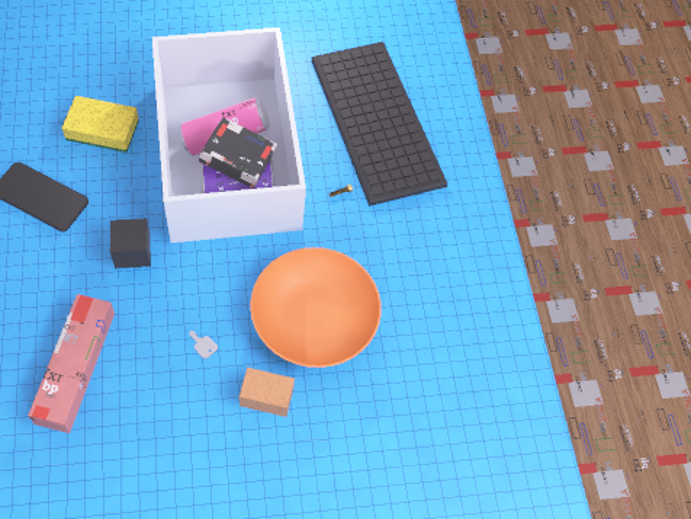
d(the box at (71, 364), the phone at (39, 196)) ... 1 ft.
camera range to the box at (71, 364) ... 4 ft.
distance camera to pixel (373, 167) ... 5 ft.
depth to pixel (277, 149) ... 5 ft.
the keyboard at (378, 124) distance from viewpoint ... 5 ft.
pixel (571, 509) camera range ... 4 ft.
